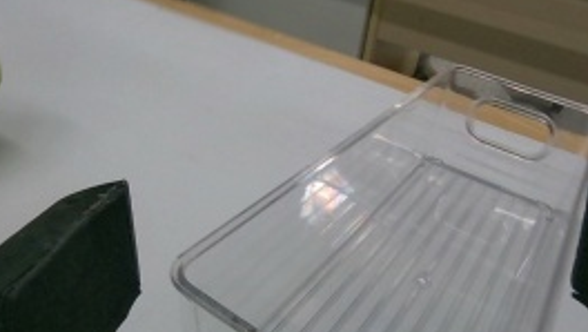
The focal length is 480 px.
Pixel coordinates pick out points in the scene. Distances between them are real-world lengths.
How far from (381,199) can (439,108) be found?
8.1 centimetres

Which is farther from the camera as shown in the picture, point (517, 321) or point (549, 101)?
point (549, 101)

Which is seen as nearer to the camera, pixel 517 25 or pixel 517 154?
pixel 517 154

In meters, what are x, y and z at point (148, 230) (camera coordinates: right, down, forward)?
(-0.077, 0.034, 0.257)

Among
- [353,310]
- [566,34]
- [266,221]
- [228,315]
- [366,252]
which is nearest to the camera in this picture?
[228,315]

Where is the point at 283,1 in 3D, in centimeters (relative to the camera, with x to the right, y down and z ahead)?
(-3.3, -56.7, 166.7)

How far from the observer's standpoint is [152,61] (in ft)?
1.464

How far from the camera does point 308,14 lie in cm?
163.6

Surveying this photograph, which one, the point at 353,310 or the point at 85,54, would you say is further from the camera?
the point at 85,54

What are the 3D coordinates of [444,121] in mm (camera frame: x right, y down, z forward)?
(106, -31, 335)

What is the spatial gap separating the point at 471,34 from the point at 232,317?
144.2cm

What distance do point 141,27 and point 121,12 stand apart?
5.3 centimetres

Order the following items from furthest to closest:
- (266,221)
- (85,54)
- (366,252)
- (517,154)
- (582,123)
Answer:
(85,54) > (517,154) > (582,123) > (366,252) > (266,221)

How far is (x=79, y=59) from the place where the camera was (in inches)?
16.88

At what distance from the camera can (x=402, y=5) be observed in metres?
1.476

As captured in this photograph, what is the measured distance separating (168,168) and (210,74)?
0.154 m

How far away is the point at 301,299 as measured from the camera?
0.228 metres

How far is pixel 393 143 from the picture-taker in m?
0.272

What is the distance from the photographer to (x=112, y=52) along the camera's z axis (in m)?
0.451

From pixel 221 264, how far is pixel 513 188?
24.5cm

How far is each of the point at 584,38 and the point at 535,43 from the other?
0.120m

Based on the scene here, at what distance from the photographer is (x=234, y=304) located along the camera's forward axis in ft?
0.607

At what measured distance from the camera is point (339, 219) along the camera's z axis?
0.820 ft
